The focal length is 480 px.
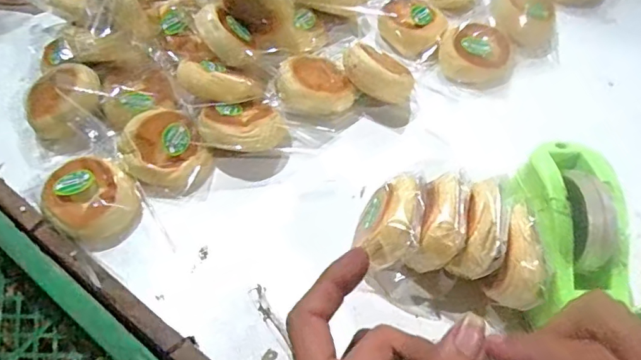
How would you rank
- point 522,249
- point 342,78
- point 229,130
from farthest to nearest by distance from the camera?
point 342,78, point 229,130, point 522,249

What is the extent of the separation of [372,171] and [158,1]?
1.209 feet

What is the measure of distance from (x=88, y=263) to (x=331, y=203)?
252 millimetres

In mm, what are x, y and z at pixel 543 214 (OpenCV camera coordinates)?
(192, 30, 409)

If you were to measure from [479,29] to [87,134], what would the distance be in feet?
1.659

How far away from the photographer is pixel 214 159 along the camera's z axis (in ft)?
1.804

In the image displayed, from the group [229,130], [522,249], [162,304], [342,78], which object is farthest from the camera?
[342,78]

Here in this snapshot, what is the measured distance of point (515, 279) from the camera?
1.342 feet

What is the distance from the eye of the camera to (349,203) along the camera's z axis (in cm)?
52.6

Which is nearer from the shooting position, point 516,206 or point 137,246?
point 516,206

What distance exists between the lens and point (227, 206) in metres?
0.519

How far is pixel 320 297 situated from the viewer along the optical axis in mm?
216

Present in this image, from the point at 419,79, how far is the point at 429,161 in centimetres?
13.8

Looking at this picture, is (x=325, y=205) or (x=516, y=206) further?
(x=325, y=205)

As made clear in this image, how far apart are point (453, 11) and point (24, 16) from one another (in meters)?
0.639

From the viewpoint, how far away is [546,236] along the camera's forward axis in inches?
16.01

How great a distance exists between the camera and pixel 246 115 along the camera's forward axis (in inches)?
21.39

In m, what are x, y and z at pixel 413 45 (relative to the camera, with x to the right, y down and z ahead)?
(0.125, -0.181, 0.643)

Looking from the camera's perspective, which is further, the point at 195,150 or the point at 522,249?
the point at 195,150

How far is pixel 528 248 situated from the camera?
40.6 cm

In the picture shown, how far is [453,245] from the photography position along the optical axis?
41.0 centimetres

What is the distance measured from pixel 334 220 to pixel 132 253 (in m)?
0.208

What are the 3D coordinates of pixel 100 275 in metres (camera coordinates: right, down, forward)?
(-0.212, 0.092, 0.461)
